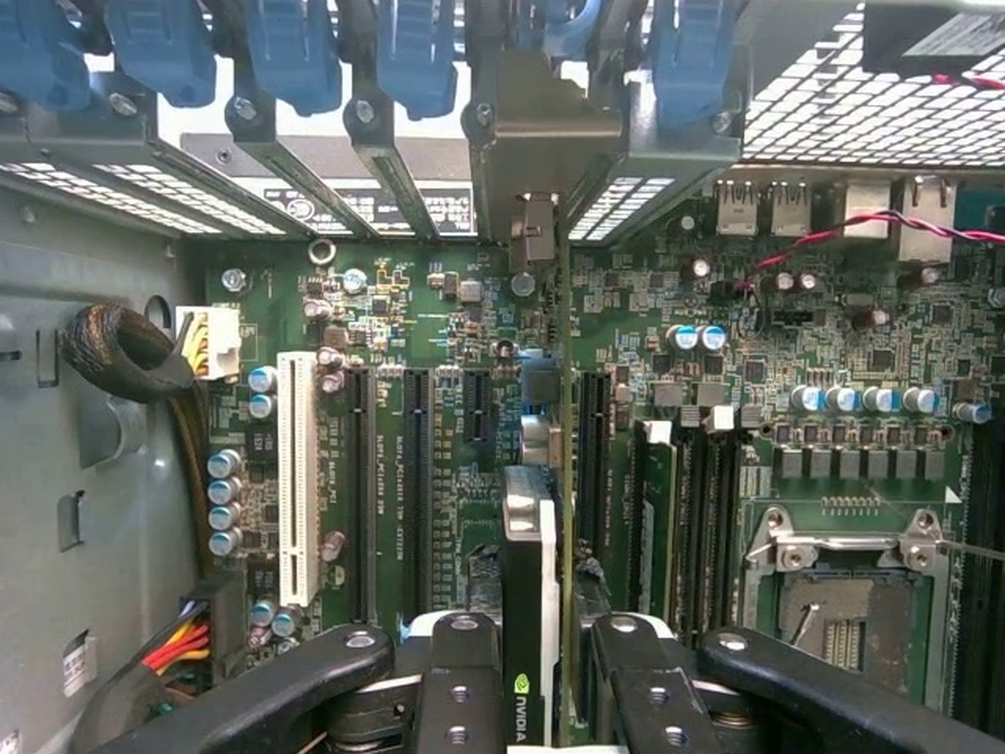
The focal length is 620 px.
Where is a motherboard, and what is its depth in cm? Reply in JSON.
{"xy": [776, 415], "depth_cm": 22.0}
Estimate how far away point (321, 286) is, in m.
0.215
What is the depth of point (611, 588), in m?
0.223
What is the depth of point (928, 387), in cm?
22.1
